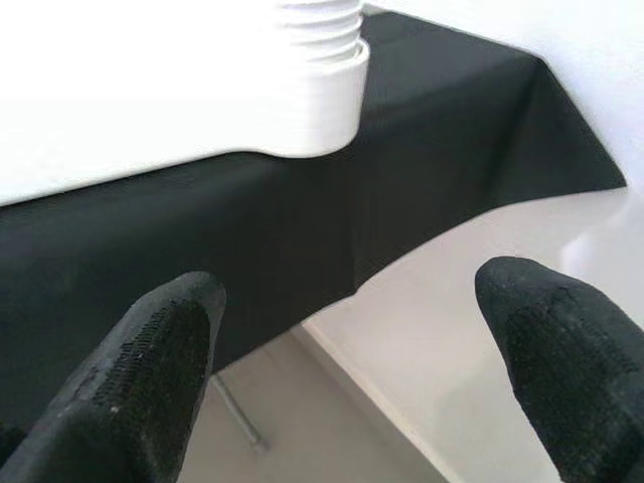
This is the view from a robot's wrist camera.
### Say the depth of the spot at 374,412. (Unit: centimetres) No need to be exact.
It's roughly 84 centimetres from the lens.

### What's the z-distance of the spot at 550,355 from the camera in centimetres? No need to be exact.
Its depth is about 7 centimetres.

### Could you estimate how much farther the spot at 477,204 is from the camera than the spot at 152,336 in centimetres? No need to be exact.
Roughly 30 centimetres farther from the camera.

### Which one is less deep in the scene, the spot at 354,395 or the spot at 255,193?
The spot at 255,193 is the nearer one.

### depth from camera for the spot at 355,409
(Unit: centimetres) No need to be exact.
The spot at 355,409 sits about 88 centimetres away.

